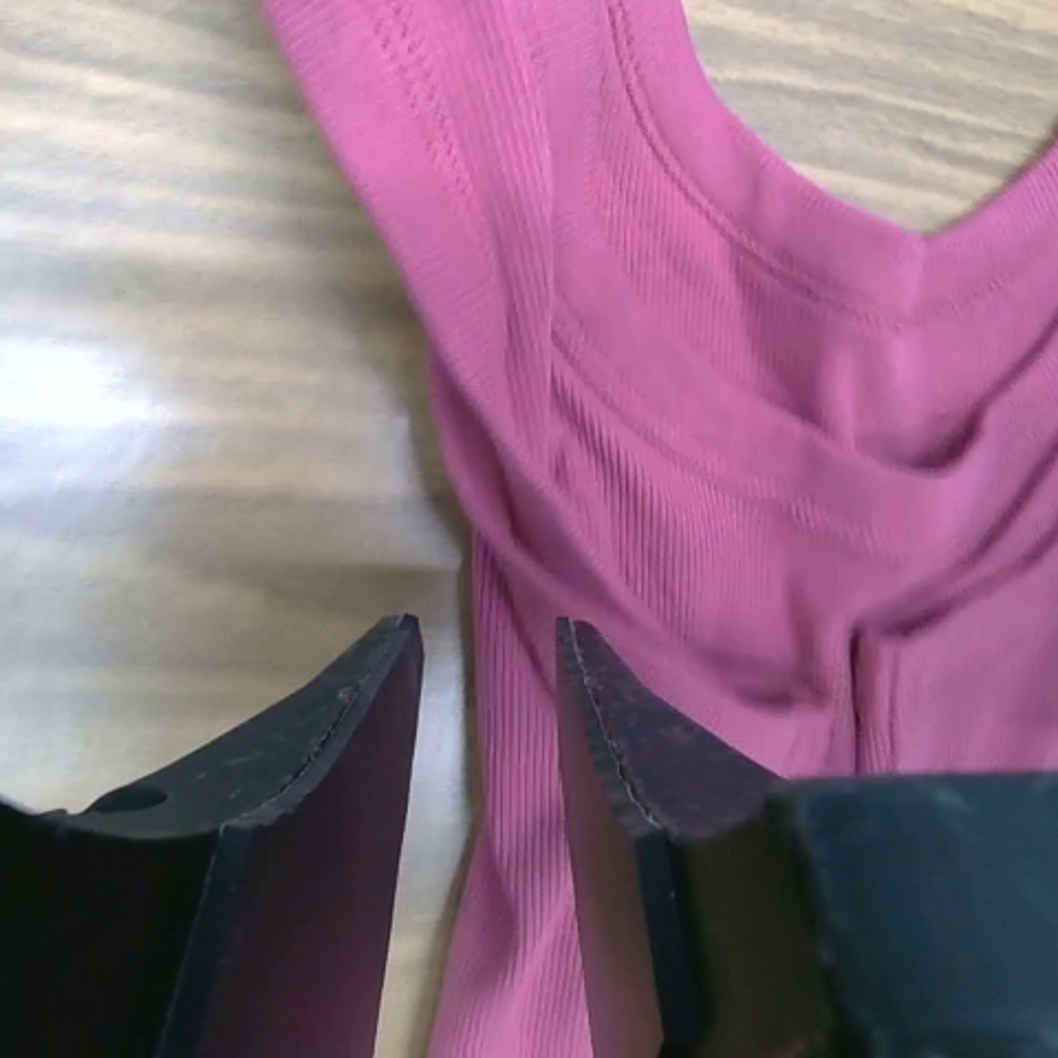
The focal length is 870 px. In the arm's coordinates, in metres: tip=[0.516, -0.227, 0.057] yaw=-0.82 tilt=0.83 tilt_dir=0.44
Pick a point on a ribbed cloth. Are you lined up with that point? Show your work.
Ribbed cloth: at (834, 457)
Spot straight below the gripper: (447, 606)
Offset right in the picture ≈ 0.085 m
Offset up in the picture ≈ 0.031 m
Picture right, in the arm's axes = (cos(yaw), sin(yaw)) = (cos(-0.82), sin(-0.82)) = (0.682, -0.731)
Picture up, in the arm's axes = (-sin(yaw), cos(yaw)) = (0.731, 0.682)
Move = offset right * picture right + offset up * picture up = 0.085 * (0.682, -0.731) + 0.031 * (0.731, 0.682) = (0.081, -0.041) m
Goal = tip + move = (0.516, -0.227) + (0.081, -0.041) = (0.597, -0.268) m
Length of the move = sqrt(0.081^2 + (-0.041)^2) = 0.091 m
Lined up (within 0.02 m)? 0.091 >= 0.02, so no
